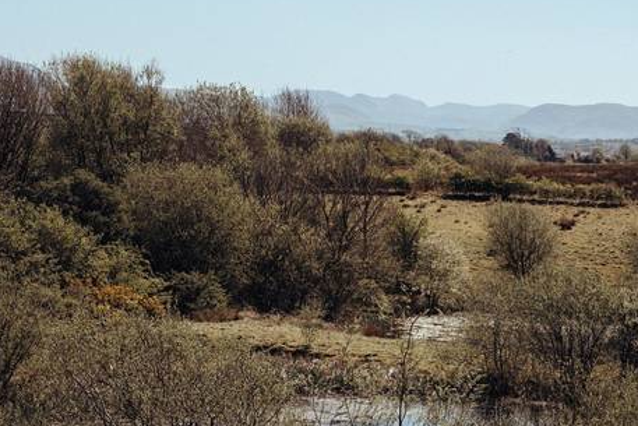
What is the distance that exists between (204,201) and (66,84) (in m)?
15.5

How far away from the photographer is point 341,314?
2065 inches

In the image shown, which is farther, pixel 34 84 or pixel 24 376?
pixel 34 84

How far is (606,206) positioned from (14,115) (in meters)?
43.0

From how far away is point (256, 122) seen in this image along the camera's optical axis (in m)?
72.0

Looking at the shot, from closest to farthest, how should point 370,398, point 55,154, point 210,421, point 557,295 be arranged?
point 210,421 < point 370,398 < point 557,295 < point 55,154

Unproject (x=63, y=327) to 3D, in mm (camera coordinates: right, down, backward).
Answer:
(-6430, 2881, -26171)

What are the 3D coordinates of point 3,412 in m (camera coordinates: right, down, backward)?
(-6.89, 4.36, -22.68)

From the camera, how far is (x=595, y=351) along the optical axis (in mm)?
34076

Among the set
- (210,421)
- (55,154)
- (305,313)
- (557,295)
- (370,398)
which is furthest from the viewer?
(55,154)

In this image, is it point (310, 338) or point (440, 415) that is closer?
point (440, 415)

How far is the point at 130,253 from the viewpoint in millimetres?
47165

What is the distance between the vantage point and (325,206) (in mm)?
58394

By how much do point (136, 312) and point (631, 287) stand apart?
2089cm

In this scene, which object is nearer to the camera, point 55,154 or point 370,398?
point 370,398

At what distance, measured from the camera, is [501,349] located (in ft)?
119

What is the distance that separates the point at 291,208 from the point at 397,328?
10.6 m

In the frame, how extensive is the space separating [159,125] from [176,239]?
13496 mm

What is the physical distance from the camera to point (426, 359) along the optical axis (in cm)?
3982

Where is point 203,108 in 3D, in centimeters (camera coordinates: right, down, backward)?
(-808, -729, -7283)

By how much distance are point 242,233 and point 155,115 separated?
13656mm

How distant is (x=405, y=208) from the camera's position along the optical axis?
75.5 m

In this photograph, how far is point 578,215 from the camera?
73.8 m
